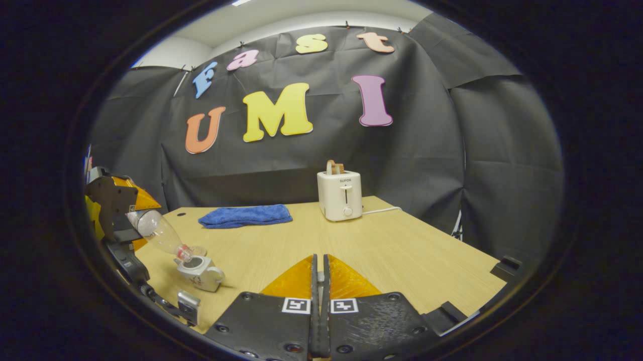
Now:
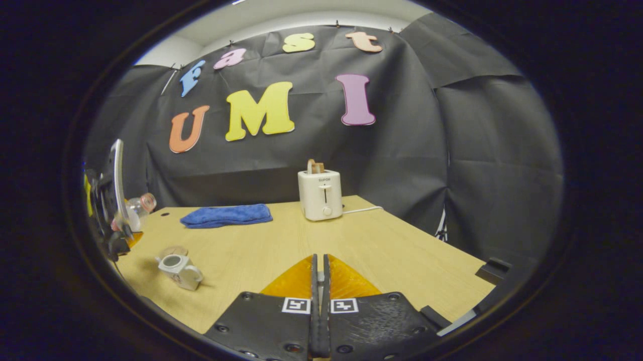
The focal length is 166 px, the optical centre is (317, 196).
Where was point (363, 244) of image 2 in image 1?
[384, 245]
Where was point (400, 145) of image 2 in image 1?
[417, 145]
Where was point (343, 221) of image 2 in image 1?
[363, 222]
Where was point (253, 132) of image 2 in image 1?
[271, 133]
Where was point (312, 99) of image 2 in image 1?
[329, 100]
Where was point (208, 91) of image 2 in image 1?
[223, 92]
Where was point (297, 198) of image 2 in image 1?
[316, 199]
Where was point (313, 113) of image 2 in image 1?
[331, 114]
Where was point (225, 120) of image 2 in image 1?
[243, 121]
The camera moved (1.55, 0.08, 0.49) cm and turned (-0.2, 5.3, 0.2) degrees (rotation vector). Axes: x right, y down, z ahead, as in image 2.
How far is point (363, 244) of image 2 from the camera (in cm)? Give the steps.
Same point in image 1: (384, 245)
Lens distortion: too large to triangulate
Estimated depth ≈ 33.1 cm
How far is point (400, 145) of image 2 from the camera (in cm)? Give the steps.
Same point in image 1: (417, 145)
Lens distortion: too large to triangulate
Estimated depth ≈ 62.6 cm
